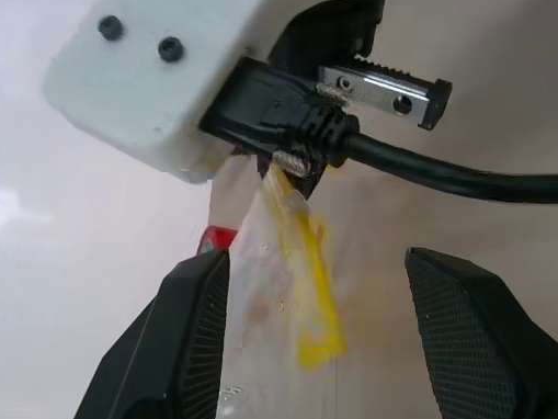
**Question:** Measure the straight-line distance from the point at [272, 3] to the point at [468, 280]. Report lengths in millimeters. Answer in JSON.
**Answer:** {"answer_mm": 72}

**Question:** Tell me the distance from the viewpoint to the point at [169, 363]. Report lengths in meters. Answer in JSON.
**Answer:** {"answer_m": 0.061}

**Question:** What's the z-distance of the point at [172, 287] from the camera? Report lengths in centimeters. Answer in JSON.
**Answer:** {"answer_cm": 8.1}

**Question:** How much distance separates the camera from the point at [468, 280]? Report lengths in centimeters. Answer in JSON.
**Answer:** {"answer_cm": 7.8}

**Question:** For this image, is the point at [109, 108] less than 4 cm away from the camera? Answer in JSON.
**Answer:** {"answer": false}

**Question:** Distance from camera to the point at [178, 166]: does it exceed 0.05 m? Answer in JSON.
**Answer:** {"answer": true}

